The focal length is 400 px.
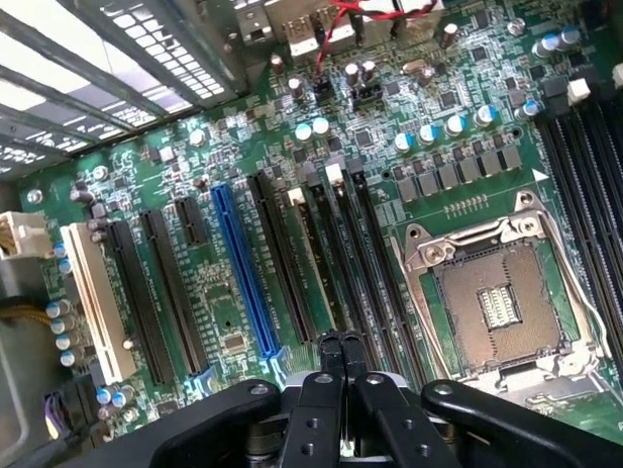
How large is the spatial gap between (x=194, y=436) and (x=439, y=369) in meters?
0.150

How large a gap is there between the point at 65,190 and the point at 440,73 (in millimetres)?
214

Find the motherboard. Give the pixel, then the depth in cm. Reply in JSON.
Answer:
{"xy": [392, 120], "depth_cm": 20.4}

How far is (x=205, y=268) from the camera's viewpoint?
0.215m

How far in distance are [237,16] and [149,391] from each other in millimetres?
198

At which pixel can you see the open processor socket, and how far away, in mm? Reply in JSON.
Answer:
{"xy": [496, 308], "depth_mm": 198}

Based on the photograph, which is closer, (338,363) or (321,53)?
(338,363)

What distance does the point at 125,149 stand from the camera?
0.718 feet

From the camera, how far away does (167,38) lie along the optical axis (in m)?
0.142

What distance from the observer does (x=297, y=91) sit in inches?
7.94

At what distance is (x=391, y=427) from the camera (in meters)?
0.083

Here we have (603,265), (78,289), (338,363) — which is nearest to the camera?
(338,363)

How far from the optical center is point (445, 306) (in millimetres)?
199

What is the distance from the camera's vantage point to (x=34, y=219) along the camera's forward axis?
216 millimetres

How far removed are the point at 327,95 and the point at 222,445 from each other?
16.3 cm

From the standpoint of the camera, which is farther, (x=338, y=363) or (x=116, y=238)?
(x=116, y=238)

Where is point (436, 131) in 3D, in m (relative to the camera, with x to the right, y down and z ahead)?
(0.061, -0.050, 0.193)

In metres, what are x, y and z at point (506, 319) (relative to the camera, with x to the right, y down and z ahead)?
(0.097, 0.043, 0.198)

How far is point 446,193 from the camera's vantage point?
201 millimetres
